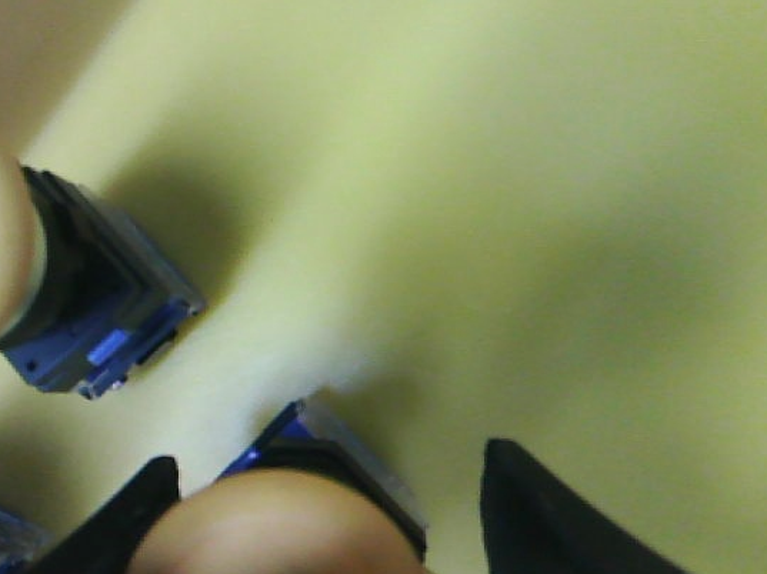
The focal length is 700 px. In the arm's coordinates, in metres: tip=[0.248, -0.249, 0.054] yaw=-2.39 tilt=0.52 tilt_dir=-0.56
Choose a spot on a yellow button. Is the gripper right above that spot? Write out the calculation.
Yellow button: pixel (280, 571)
Where the gripper would land: (343, 505)
Offset right in the picture ~ -0.001 m
Offset up in the picture ~ -0.001 m
Picture right, in the arm's axes = (cos(yaw), sin(yaw)) = (cos(-2.39), sin(-2.39)) = (-0.731, -0.683)
Picture up, in the arm's axes = (-sin(yaw), cos(yaw)) = (0.683, -0.731)
Move = offset right * picture right + offset up * picture up = -0.001 * (-0.731, -0.683) + (-0.001) * (0.683, -0.731) = (0.000, 0.001) m
New position = tip + move = (0.248, -0.249) + (0.000, 0.001) = (0.248, -0.248) m
Length of the move = sqrt(0.000**2 + 0.001**2) = 0.001 m
Lined up (within 0.02 m)? 0.001 < 0.02, so yes
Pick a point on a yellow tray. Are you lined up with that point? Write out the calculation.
Yellow tray: pixel (559, 200)
Where the gripper would land: (343, 505)
Offset right in the picture ~ 0.045 m
Offset up in the picture ~ 0.061 m
Picture right, in the arm's axes = (cos(yaw), sin(yaw)) = (cos(-2.39), sin(-2.39)) = (-0.731, -0.683)
Picture up, in the arm's axes = (-sin(yaw), cos(yaw)) = (0.683, -0.731)
Move = offset right * picture right + offset up * picture up = 0.045 * (-0.731, -0.683) + 0.061 * (0.683, -0.731) = (0.009, -0.075) m
New position = tip + move = (0.248, -0.249) + (0.009, -0.075) = (0.257, -0.324) m
Length of the move = sqrt(0.009**2 + (-0.075)**2) = 0.076 m
Lined up (within 0.02 m)? 0.076 >= 0.02, so no
